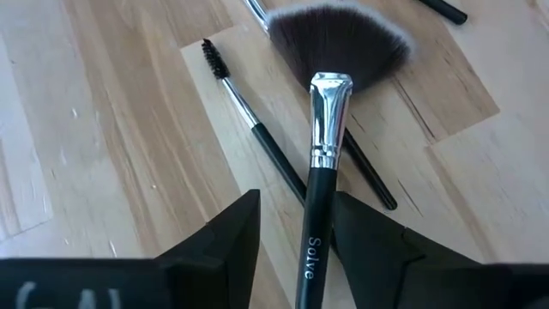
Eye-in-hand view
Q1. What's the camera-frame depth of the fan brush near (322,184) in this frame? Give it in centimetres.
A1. 11.4 centimetres or so.

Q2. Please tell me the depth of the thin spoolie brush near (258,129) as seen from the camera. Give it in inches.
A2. About 5.3 inches.

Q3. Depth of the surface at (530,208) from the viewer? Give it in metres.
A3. 0.126 metres from the camera.

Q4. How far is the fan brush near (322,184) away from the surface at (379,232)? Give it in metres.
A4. Looks like 0.044 metres.

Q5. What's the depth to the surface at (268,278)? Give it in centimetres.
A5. Somewhere near 12.5 centimetres.

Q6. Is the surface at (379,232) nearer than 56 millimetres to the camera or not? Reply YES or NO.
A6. NO

